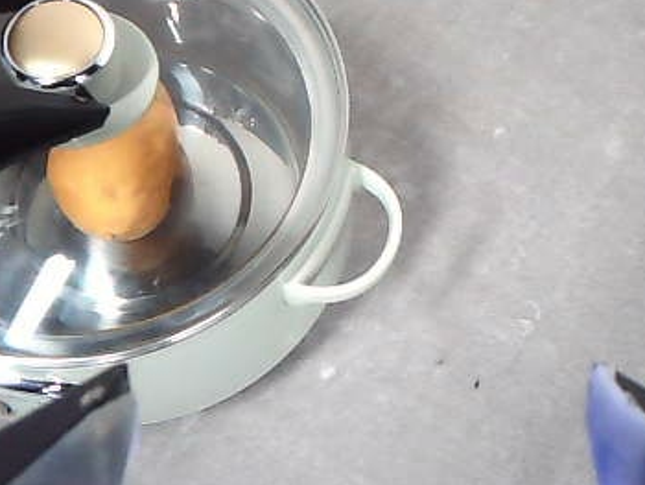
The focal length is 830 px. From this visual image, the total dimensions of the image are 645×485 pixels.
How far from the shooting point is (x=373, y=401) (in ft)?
1.553

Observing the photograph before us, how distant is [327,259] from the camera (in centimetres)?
38.6

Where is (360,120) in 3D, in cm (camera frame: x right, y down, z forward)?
(2.5, -8.0, 54.2)

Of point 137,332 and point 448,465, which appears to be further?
point 137,332

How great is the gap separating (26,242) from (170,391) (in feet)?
0.427

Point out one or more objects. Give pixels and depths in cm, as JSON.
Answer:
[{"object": "potato", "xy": [117, 179], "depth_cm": 41.5}]

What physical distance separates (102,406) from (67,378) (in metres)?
0.279

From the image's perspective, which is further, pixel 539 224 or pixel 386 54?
pixel 386 54

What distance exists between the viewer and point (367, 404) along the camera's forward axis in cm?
47.3

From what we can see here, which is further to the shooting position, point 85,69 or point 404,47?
point 404,47

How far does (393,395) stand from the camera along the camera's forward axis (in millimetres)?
115

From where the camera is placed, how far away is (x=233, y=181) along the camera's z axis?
0.478 meters

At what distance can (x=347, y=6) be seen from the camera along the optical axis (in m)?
0.576

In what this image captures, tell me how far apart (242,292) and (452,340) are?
6.83 inches

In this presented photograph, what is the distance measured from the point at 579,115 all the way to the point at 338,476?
280 mm

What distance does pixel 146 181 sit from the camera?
1.390ft

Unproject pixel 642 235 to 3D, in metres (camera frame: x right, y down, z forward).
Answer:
(0.199, -0.005, 0.508)

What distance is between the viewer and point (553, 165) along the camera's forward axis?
1.733 ft
